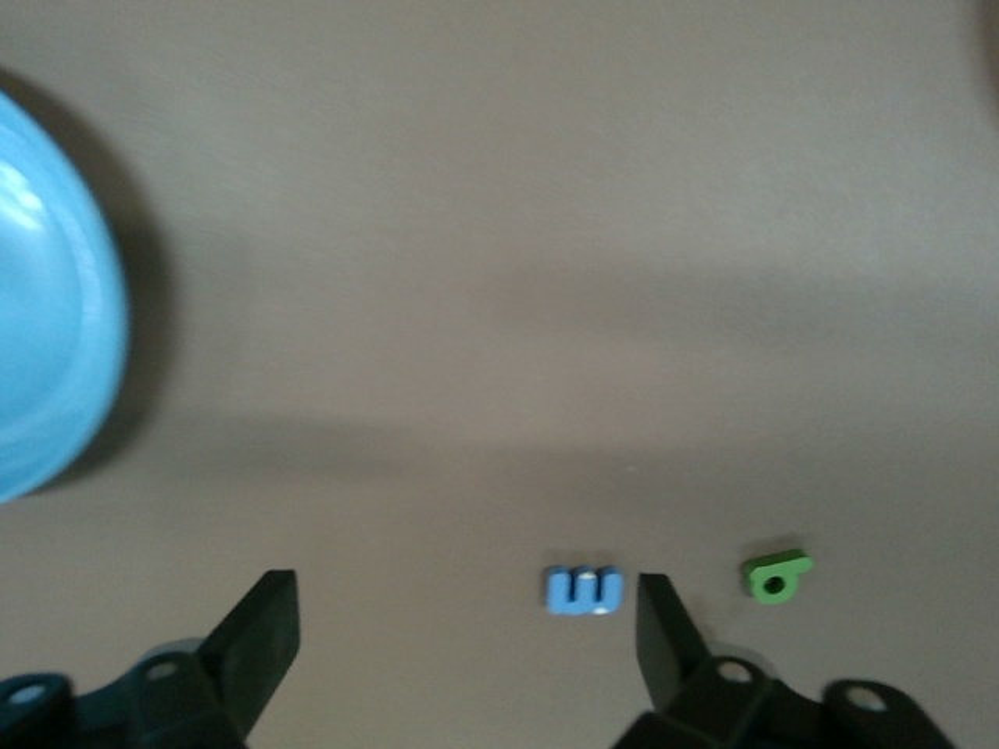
**Question:** Is the blue plate seen at (64, 315) positioned to the left or right of the gripper in this frame?
**Answer:** left

**Question:** Along the gripper's pointing direction, how far is the fingertip plane from the blue plate seen at (64, 315)? A rough figure will do.
**Answer:** approx. 108 mm

